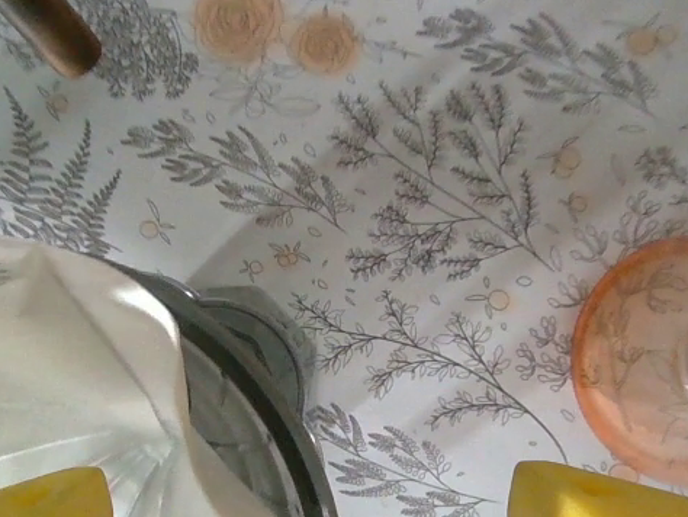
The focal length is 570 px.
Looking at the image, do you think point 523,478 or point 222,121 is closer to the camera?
point 523,478

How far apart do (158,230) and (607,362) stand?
207 mm

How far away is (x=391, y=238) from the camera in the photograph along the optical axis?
0.256 metres

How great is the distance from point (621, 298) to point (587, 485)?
0.620 ft

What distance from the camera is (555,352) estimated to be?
0.836 feet

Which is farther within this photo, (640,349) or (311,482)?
(640,349)

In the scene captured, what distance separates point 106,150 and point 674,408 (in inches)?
10.97

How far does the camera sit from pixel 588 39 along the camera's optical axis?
0.261m

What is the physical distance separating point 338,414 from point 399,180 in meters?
0.108

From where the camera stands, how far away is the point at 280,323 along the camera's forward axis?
254 millimetres

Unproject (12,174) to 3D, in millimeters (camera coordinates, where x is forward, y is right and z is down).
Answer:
(255, -156, -39)

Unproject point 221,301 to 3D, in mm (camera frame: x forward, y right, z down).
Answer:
(242, -53, 19)

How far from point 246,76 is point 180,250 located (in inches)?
3.34

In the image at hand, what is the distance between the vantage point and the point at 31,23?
7.83 inches

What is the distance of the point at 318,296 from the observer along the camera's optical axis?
0.835 ft

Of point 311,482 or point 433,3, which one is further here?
point 433,3

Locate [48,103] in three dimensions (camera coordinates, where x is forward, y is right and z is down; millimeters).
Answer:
(257, -138, -72)

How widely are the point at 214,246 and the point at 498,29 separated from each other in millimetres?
160

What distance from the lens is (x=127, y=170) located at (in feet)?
0.839

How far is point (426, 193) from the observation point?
0.257 m

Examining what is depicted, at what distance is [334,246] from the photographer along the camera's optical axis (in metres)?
0.256
